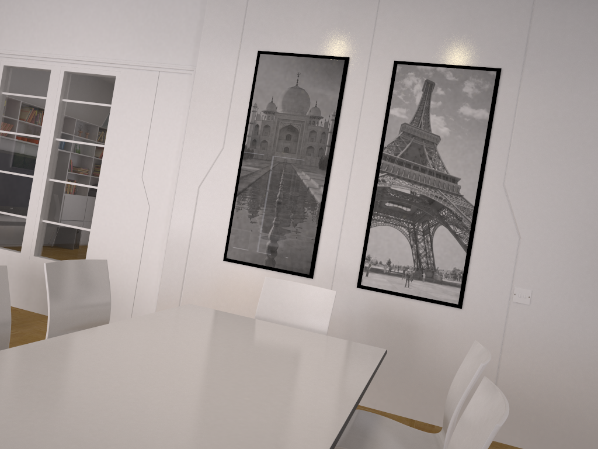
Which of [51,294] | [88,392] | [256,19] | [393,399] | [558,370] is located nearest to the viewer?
[88,392]

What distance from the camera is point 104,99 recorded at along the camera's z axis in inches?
196

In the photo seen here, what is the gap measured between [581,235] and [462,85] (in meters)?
1.35

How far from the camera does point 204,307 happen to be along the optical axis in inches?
121

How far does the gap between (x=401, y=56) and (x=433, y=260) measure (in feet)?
5.19

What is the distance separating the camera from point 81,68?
5029 millimetres

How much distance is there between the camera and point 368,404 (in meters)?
3.95

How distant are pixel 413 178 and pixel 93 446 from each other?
3094 millimetres

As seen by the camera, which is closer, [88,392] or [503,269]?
[88,392]

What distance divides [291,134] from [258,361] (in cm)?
238

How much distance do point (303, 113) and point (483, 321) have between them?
6.88 ft

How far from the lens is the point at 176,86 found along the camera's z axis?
4.73m

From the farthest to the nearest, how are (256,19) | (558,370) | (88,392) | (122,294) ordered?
(122,294)
(256,19)
(558,370)
(88,392)

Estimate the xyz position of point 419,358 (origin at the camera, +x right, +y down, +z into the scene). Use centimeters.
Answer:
(89, 108, 386)

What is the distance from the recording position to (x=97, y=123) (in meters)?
5.00

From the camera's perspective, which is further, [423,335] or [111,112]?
[111,112]

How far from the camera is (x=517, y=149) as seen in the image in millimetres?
3734

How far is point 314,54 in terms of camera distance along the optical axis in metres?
4.20

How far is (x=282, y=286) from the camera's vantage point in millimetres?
3304

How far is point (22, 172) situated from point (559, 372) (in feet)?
16.8

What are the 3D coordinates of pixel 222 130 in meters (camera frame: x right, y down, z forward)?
(-0.65, -0.71, 4.40)

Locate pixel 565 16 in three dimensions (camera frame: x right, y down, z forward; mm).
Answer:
(1895, -1406, 3689)

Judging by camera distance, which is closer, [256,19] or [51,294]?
[51,294]
